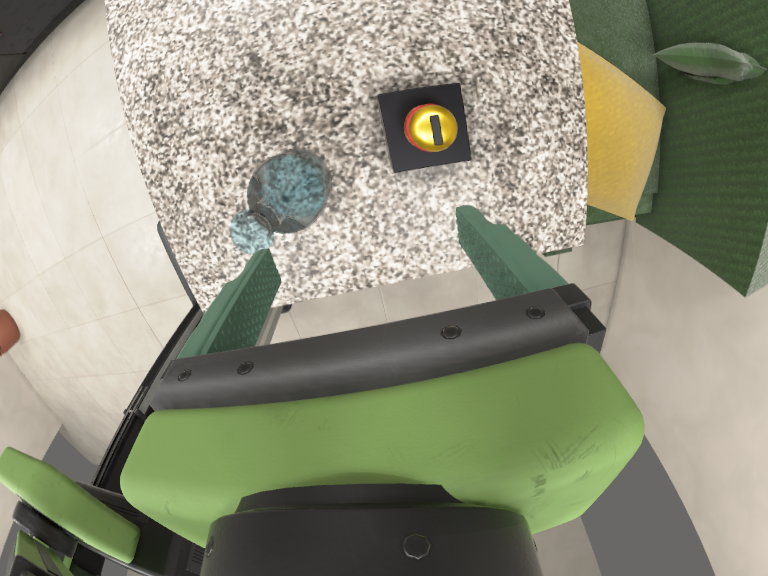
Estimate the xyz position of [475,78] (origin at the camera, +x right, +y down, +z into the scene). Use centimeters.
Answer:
(12.3, -28.2, 35.2)

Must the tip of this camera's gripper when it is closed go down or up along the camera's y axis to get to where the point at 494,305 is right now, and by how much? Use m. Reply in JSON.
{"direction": "down", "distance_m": 0.029}

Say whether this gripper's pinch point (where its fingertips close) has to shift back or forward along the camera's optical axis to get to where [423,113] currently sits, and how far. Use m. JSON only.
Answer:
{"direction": "forward", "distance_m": 0.109}

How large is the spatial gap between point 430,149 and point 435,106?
48 millimetres

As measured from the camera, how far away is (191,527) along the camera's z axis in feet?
0.15

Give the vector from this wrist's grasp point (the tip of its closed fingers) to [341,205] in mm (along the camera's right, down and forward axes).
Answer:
(-48, -91, 254)

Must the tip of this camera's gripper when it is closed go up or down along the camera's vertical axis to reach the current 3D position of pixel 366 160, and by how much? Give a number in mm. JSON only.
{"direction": "up", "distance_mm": 147}

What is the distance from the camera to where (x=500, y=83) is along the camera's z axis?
0.35 metres

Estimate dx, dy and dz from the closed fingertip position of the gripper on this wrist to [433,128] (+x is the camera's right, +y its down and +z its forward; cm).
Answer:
(6.2, -13.8, 11.1)

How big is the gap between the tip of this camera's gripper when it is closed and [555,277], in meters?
0.11

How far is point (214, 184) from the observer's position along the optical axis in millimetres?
404

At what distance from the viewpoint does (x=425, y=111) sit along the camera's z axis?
0.957 ft

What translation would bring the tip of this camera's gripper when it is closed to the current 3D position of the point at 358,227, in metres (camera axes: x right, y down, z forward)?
(-0.025, -0.063, 0.272)

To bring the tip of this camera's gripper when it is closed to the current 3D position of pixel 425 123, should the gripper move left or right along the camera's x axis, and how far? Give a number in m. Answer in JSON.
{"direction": "right", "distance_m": 0.054}

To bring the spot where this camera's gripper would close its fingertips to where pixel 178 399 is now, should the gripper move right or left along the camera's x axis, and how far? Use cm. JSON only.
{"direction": "left", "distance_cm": 4.0}

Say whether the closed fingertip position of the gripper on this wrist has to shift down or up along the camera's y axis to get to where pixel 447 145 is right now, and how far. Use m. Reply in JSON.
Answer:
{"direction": "up", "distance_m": 0.127}

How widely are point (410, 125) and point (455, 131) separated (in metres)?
0.05

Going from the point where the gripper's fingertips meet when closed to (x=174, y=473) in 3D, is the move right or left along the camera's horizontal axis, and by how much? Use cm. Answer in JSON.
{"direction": "left", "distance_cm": 3.0}

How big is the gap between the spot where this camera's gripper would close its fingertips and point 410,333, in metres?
0.12
